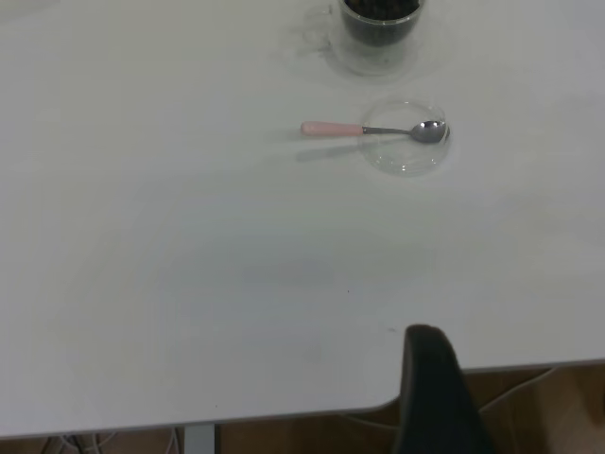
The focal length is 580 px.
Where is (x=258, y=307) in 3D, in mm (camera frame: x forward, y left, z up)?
(489, 43, -63)

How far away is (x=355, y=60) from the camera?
1.972 feet

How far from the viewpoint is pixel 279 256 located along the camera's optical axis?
0.509m

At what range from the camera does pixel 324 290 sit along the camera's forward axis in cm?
49.5

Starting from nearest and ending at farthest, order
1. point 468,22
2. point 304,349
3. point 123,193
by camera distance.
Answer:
point 304,349, point 123,193, point 468,22

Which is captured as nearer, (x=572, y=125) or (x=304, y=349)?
(x=304, y=349)

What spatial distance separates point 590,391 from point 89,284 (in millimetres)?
1074

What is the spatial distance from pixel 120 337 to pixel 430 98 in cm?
36.9

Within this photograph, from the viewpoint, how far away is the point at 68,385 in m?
0.464

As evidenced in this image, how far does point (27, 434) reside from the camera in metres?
0.450

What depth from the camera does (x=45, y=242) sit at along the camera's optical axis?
51.8cm

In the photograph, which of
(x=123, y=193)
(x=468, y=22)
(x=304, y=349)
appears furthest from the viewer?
(x=468, y=22)

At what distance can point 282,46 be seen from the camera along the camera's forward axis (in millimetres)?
615

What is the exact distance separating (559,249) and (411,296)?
13.8 centimetres

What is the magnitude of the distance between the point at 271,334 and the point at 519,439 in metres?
0.879

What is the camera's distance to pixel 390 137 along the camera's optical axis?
22.15 inches

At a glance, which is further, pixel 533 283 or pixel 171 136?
pixel 171 136

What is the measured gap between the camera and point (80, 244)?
516 mm

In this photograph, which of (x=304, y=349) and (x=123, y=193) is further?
(x=123, y=193)

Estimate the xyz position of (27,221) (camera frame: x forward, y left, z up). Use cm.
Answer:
(52.6, 25.3, 1.1)

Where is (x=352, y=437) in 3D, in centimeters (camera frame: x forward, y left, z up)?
(113.9, -8.4, -39.9)

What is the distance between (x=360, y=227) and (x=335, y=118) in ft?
0.403

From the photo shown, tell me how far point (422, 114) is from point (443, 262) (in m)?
0.159
